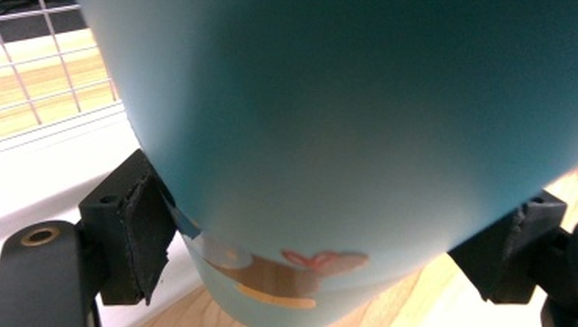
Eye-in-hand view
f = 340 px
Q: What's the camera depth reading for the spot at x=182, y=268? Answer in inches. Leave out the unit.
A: 7.2
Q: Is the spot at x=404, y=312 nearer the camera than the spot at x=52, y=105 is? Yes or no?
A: yes
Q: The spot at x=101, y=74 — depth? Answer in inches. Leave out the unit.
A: 11.4
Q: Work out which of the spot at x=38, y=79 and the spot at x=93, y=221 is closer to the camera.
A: spot at x=93, y=221
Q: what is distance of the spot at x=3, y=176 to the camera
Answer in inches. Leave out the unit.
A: 7.9
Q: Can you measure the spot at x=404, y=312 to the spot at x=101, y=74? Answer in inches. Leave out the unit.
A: 11.7
